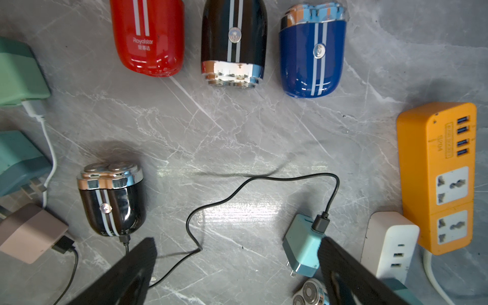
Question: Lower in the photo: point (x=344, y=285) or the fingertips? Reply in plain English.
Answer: In the photo, point (x=344, y=285) appears lower than the fingertips.

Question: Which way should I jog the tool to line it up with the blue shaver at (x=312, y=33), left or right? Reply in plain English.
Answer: For alignment with the blue shaver at (x=312, y=33), the direction of travel is right.

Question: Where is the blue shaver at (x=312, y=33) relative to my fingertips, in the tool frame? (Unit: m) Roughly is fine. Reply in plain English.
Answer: Measured from the fingertips in the tool frame, the blue shaver at (x=312, y=33) lies 0.06 meters to the right, 0.10 meters up and 0.10 meters forward.

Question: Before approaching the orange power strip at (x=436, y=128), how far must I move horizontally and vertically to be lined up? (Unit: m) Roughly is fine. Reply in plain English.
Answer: The planar move that aligns the end effector with the orange power strip at (x=436, y=128) is 0.19 meters to the right and 0.03 meters up.

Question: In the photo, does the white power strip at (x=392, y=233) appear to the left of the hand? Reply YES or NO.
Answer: NO

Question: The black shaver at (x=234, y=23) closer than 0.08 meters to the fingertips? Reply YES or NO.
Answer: NO

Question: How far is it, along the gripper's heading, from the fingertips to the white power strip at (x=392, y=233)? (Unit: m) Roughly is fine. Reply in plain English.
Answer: The white power strip at (x=392, y=233) lies ahead of the gripper tips, along the gripper axis, by 0.07 meters.

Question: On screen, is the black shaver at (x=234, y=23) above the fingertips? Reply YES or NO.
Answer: YES.

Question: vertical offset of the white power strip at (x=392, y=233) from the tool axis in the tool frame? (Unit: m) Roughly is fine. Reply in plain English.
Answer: For the arm to point straight at the white power strip at (x=392, y=233), its up/down shift in the gripper frame is 0.08 meters down.

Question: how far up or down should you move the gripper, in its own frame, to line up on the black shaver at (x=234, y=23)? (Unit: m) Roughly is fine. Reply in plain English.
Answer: For the arm to point straight at the black shaver at (x=234, y=23), its up/down shift in the gripper frame is 0.11 meters up.

